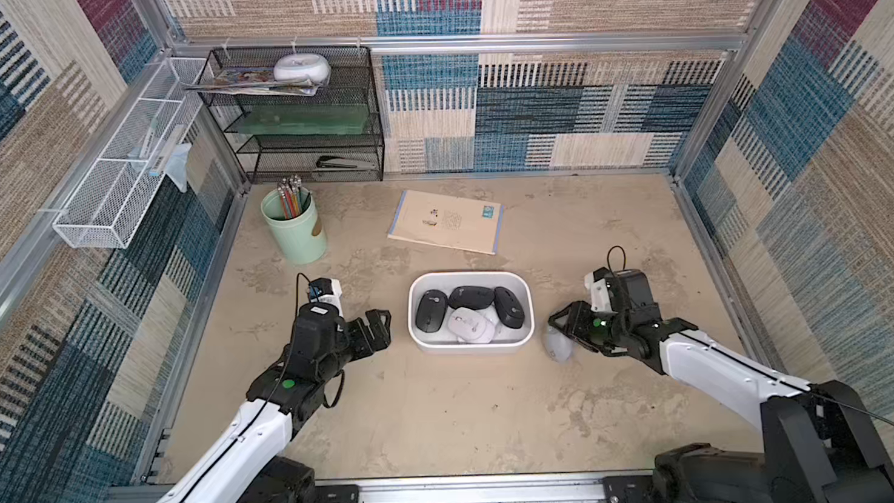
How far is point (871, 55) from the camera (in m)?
0.70
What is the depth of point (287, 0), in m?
0.89
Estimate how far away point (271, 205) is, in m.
1.00
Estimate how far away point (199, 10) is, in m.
0.90
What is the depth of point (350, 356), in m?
0.74
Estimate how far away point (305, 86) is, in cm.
81.6
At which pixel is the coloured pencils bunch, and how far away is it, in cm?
(293, 199), 97.5 cm
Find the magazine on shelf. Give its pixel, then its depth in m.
(252, 80), 0.934 m
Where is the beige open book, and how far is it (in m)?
(422, 217), 1.129 m
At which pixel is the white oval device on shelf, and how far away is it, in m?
(315, 68), 0.894 m
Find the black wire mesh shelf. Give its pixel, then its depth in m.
(330, 135), 0.950 m
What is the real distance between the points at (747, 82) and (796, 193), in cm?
28.1
